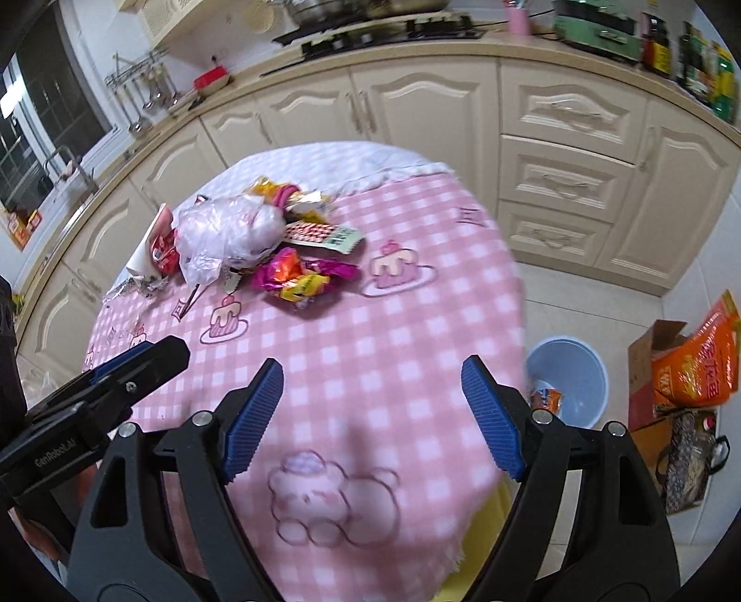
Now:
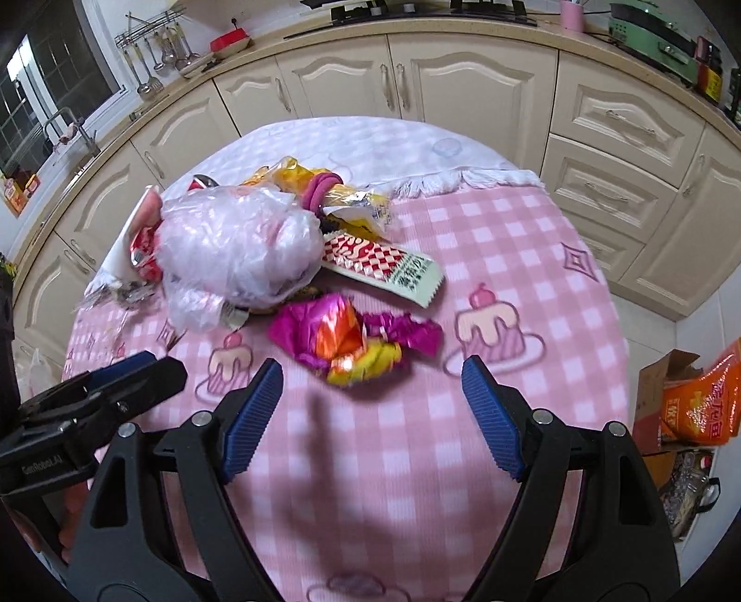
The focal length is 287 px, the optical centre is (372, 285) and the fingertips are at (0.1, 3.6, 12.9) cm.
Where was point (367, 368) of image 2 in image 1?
[304, 285]
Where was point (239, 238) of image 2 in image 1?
[230, 224]
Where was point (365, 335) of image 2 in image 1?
[304, 267]
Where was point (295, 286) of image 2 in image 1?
[266, 251]
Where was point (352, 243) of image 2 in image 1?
[304, 226]
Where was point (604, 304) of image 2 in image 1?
[489, 241]
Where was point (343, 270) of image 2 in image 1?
[297, 241]
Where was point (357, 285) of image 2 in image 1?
[305, 247]
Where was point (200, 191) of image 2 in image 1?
[203, 202]
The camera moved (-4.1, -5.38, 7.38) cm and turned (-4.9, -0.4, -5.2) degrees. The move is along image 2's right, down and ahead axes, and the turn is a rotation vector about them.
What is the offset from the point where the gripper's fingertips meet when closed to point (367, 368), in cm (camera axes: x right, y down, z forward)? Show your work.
In image 1: (304, 285)
Lens distortion: small
Without the rotation = (304, 285) rotated by (4.9, 0.4, 5.2) degrees = (307, 254)
Disparity in y = 254 - 368 = -114 px
Pixels from centre = 254 - 285 = -31 px
Depth = (focal length * move down - pixels from centre * move ahead) / disparity = (287 * (-5.38) - (-31) * 7.38) / (-114) = (-1544.06 - (-228.78)) / (-114) = -1315.28 / (-114) = 11.5 cm
Right of the camera = (x - centre x) * depth / focal length = (367 - 372) * 11.5 / 287 = -0.2 cm
Down from the camera = (y - centre y) * depth / focal length = (368 - 285) * 11.5 / 287 = 3.3 cm
From the fingertips = (right, down, depth) - fingertips = (-0.2, 3.3, 11.5) - (0.1, 3.6, 12.9) = (-0.3, -0.3, -1.4) cm
If I closed now, would that point be between the fingertips? yes
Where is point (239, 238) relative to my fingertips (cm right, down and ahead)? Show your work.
In image 1: (230, 224)
Lens distortion: too large to triangulate
Estimated depth: about 12.9 cm
Right of the camera: about -6.6 cm
Down from the camera: about -2.3 cm
From the fingertips = (right, down, depth) - fingertips = (-6.6, -2.3, 12.9) - (0.1, 3.6, 12.9) = (-6.7, -5.9, 0.0) cm
If I closed now, would that point be between the fingertips? no
